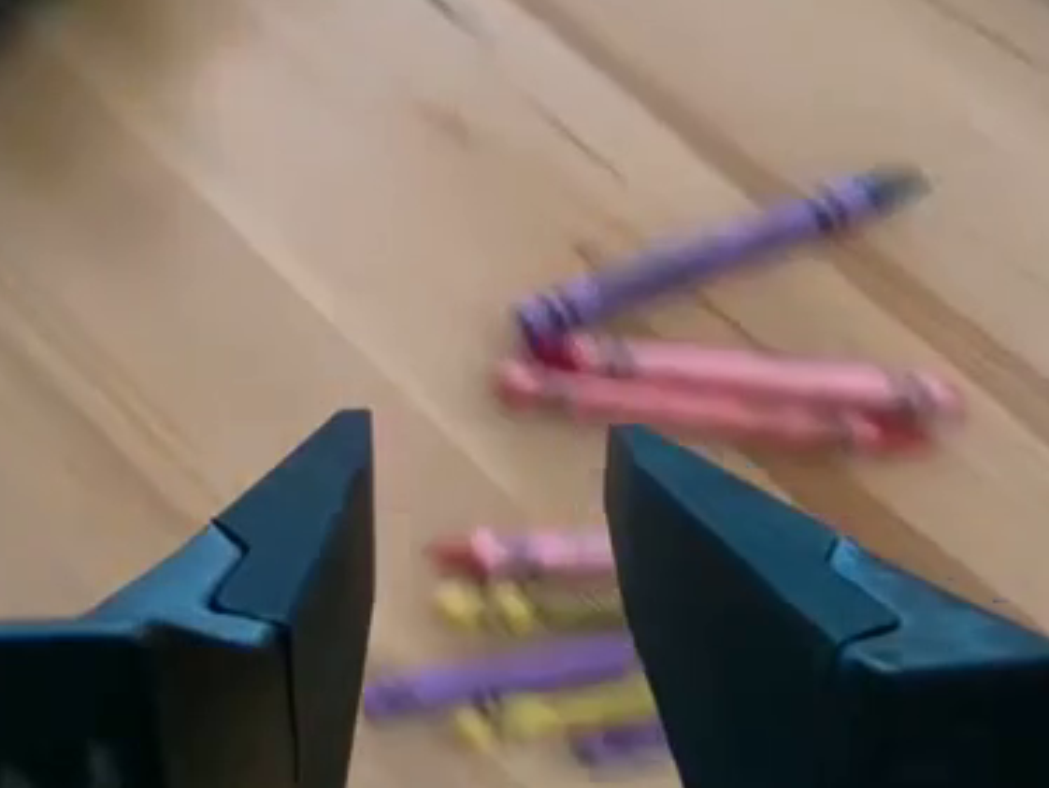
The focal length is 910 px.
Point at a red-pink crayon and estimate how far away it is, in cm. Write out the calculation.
Pixel: (767, 379)
Opposite edges: (560, 351), (961, 400)
Size in pixels = sqrt((961 - 560)**2 + (400 - 351)**2) = 404 px
True size ~ 8.4 cm
Distance from the camera = focal length * true size / size in pixels = 910 * 8.4 / 404 = 18.9 cm
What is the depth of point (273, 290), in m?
0.23
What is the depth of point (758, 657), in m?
0.07
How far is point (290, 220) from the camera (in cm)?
22.9
